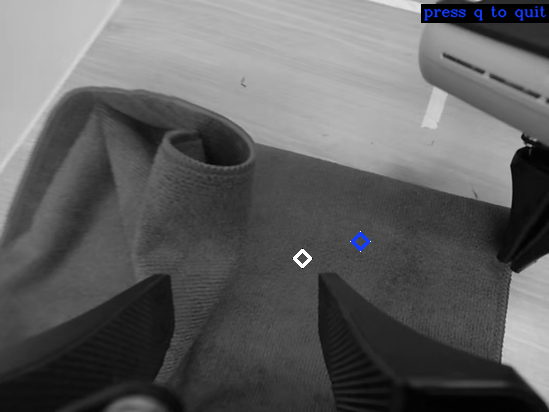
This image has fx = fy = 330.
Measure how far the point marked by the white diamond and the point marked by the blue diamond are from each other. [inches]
About 1.5 inches
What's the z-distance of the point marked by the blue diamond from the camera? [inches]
About 8.5 inches
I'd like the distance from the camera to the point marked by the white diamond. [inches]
About 8.4 inches
